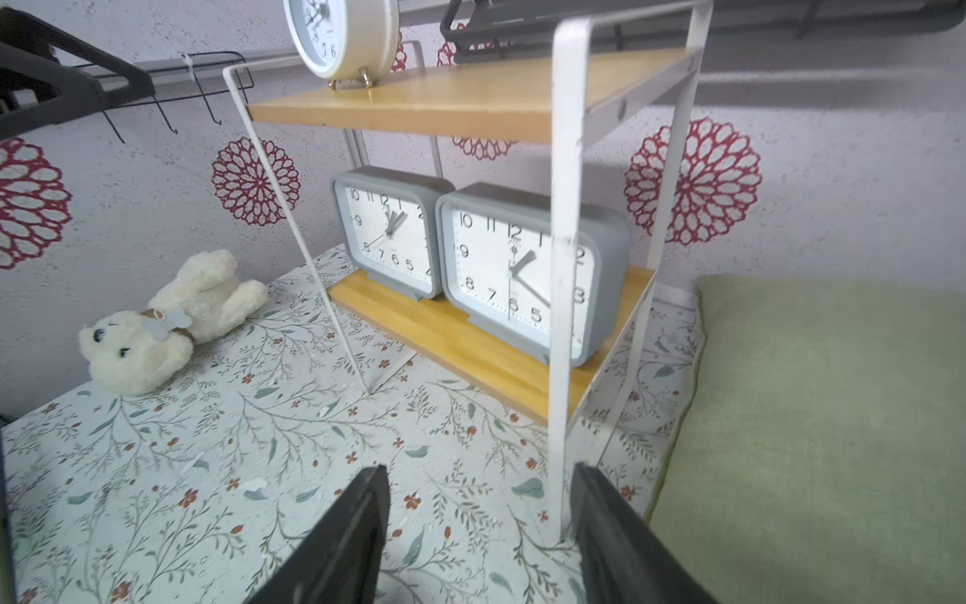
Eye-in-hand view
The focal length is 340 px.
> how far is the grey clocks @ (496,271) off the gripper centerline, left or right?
Right 1.2 cm.
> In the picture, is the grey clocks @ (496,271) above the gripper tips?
Yes.
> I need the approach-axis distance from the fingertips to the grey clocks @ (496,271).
19.2 cm.
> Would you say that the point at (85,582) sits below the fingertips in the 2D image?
Yes.
